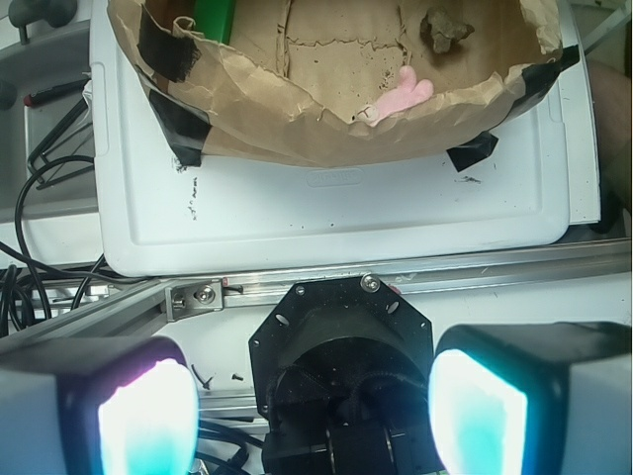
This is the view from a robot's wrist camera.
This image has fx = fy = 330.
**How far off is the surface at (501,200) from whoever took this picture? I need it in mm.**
The depth is 301 millimetres.

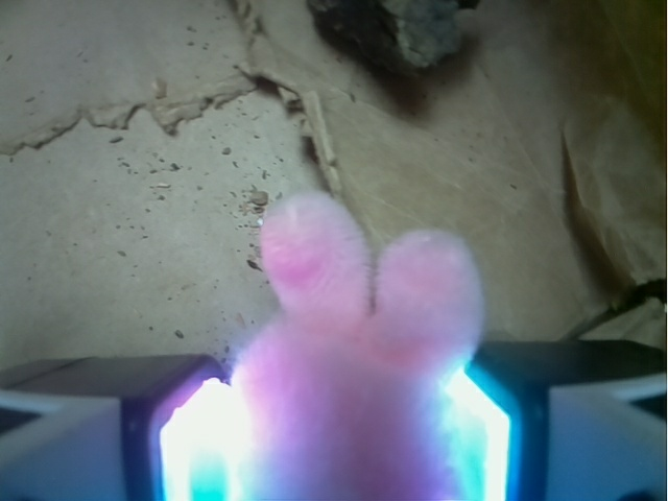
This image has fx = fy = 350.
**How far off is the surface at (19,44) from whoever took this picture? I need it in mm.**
The depth is 79 millimetres.

